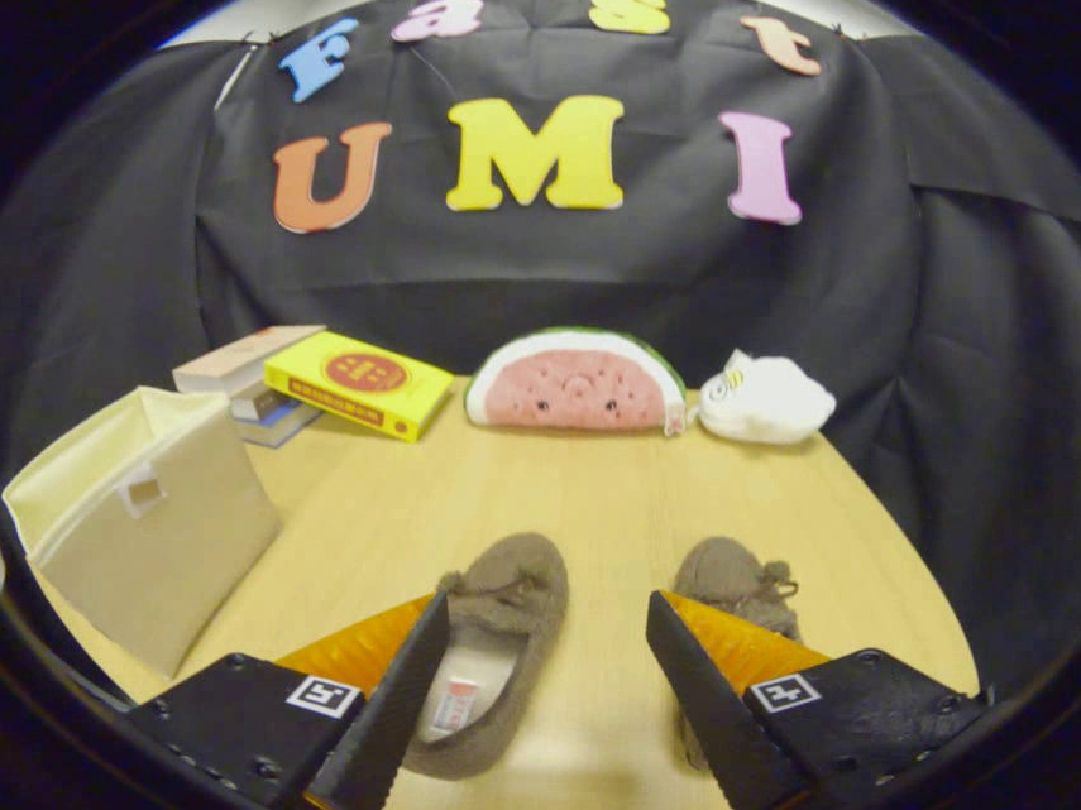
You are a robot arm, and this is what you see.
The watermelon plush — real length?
approx. 0.279 meters
